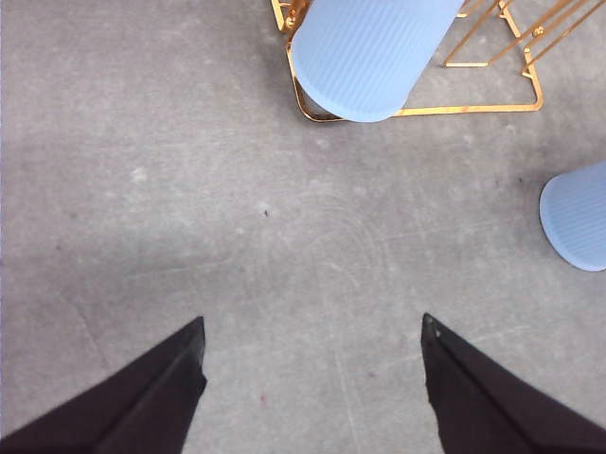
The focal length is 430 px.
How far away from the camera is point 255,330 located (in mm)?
259

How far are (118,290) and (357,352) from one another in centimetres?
14.8

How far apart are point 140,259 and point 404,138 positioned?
0.211m

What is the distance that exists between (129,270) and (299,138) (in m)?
0.144

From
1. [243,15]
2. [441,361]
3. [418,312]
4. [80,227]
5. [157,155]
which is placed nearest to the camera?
[441,361]

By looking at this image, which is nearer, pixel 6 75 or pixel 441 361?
pixel 441 361

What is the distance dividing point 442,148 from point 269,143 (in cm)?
14.2

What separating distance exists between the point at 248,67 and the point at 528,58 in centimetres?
26.8

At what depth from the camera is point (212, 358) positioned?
0.247m

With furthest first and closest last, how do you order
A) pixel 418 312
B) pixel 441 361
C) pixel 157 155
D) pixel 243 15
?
pixel 243 15 → pixel 418 312 → pixel 157 155 → pixel 441 361

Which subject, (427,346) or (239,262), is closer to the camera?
(427,346)

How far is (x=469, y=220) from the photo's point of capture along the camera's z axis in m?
0.332

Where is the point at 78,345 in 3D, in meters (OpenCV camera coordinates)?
(-0.125, 0.063, 0.229)

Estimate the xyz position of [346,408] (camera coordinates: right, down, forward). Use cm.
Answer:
(1.9, 11.0, 26.2)

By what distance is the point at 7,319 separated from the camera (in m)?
0.223

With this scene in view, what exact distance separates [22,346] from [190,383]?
0.165m

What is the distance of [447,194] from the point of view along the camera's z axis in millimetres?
333

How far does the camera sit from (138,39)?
0.962 ft

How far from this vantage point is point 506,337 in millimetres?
311

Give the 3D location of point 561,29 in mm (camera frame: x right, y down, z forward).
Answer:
(251, -200, 439)

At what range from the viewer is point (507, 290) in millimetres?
323

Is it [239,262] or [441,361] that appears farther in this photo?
[239,262]

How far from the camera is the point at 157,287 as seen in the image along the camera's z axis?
25.0cm
